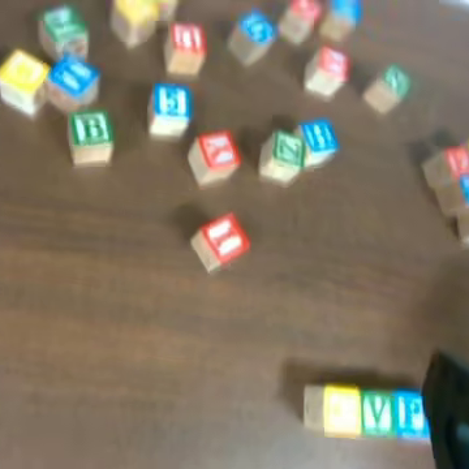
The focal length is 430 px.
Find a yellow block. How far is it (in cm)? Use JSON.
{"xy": [22, 72], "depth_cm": 32.4}
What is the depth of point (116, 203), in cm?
34.2
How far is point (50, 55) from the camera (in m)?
0.369
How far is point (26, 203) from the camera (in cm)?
32.3
